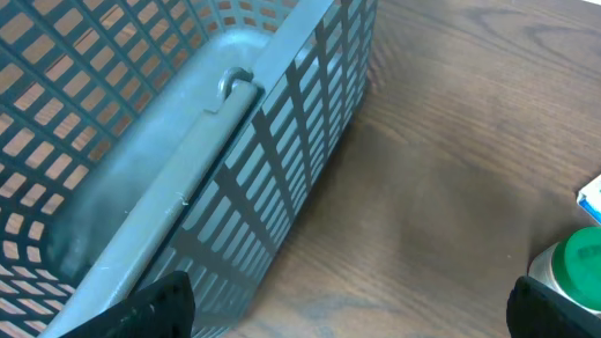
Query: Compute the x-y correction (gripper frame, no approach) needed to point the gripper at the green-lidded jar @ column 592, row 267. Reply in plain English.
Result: You'd move 19.6 centimeters to the right and 13.6 centimeters down.
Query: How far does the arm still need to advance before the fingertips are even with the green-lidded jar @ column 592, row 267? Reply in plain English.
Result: Close to 16.4 centimeters.
